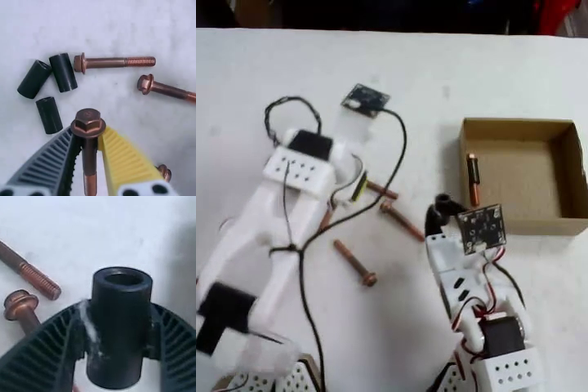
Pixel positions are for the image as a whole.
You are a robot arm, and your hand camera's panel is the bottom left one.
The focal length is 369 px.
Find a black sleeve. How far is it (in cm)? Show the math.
Location: (121, 293)
Opposite edges: (113, 266), (126, 388)
Apparent span = √((126 - 113)² + (388 - 266)²) = 123 px
Real span ≈ 4.2 cm
Depth = focal length × real span / apparent span = 369 × 4.2 / 123 = 12.6 cm
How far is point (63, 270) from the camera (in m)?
0.26
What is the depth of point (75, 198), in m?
0.31
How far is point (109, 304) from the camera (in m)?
0.12
